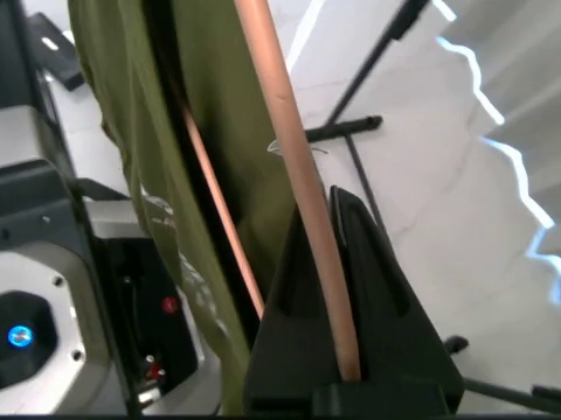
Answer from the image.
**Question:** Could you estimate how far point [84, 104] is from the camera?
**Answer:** 1.043 m

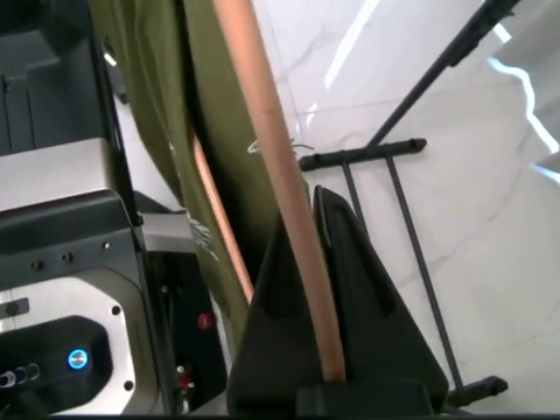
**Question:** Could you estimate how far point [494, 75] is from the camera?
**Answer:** 1.306 m

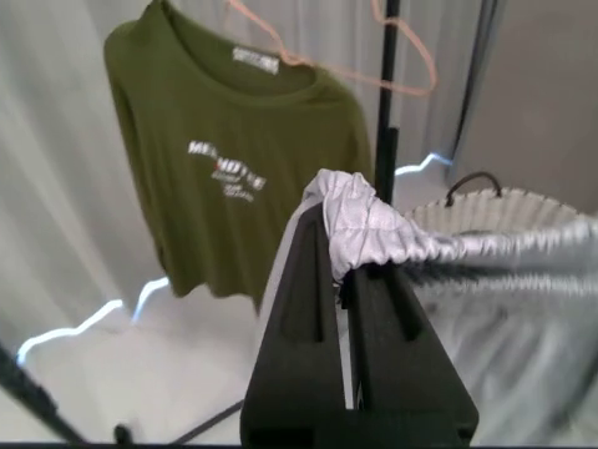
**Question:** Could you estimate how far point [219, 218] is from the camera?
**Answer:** 0.682 m

